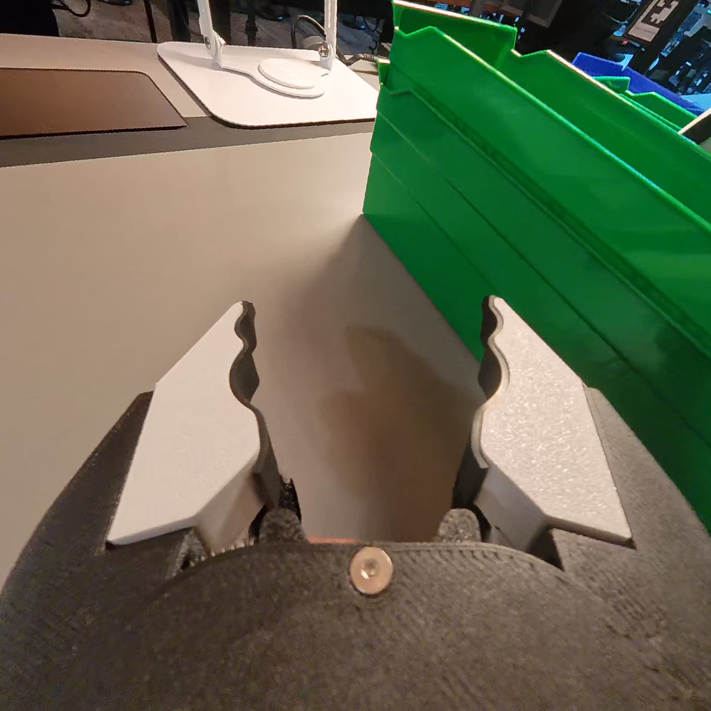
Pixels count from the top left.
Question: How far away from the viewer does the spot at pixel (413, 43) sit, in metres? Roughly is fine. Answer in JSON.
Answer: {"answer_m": 0.17}

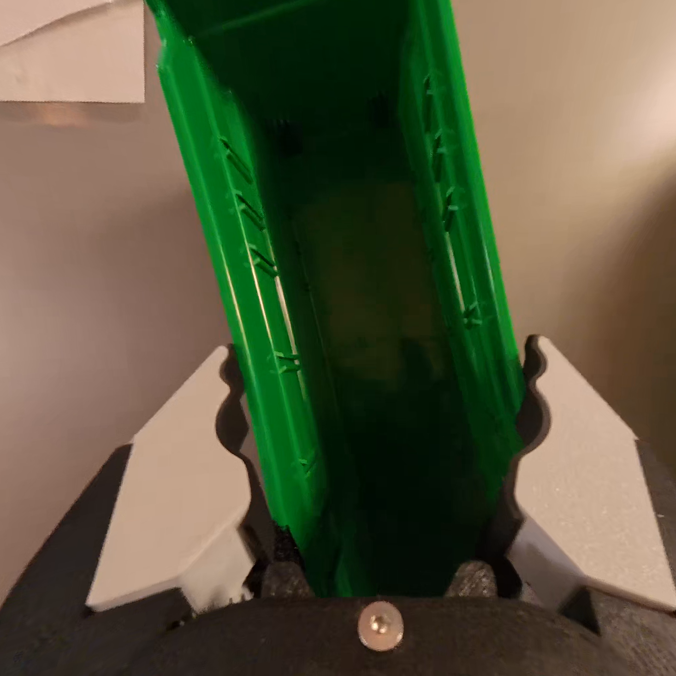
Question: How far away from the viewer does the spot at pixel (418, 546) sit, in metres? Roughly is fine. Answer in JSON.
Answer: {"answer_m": 0.20}

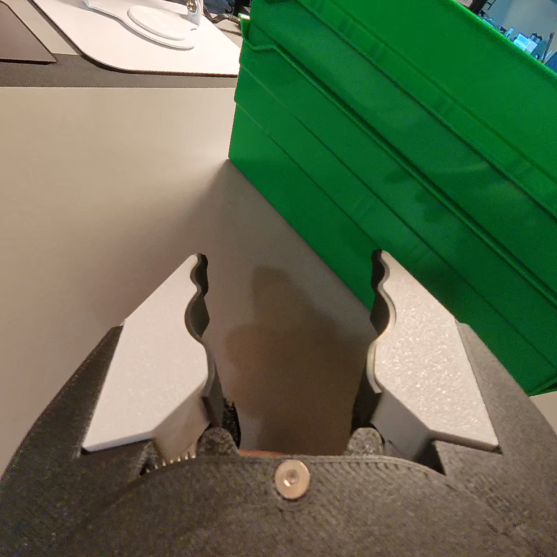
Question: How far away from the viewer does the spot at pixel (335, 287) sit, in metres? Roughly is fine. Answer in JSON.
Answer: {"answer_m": 0.23}

